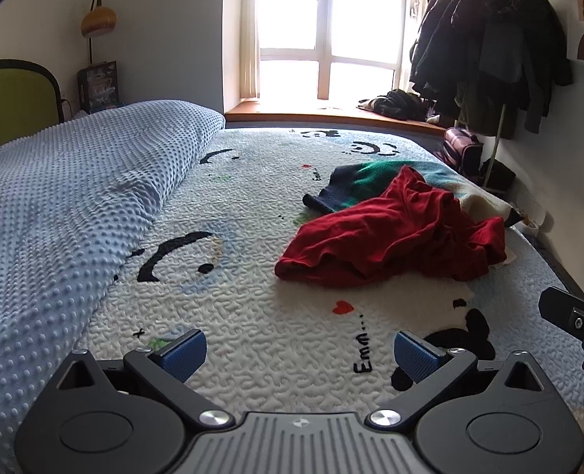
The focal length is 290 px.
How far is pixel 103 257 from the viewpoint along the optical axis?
42.4cm

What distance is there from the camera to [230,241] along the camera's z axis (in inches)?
22.54

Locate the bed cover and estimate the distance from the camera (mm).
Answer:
(258,303), 435 mm

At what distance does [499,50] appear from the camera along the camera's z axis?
88.9 cm

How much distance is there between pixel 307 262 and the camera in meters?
0.478

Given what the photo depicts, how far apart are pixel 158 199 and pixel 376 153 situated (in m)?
0.806

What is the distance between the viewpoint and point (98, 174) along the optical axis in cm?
67.2

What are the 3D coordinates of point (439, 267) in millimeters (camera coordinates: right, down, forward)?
(257, 50, 463)

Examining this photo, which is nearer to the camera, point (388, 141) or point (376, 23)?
point (388, 141)

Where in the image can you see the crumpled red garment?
[392, 236]

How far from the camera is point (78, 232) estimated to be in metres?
0.440

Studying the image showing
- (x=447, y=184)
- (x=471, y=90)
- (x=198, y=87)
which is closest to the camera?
(x=447, y=184)

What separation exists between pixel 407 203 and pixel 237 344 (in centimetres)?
39.1

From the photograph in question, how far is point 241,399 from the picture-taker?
30.0 cm

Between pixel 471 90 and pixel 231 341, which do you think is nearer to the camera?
pixel 231 341

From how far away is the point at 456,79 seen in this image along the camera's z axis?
4.002 ft

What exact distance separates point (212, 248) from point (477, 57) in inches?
59.61

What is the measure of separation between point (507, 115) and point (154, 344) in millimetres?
1849

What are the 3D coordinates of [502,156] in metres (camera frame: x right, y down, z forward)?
(1.301, -0.537, 1.424)
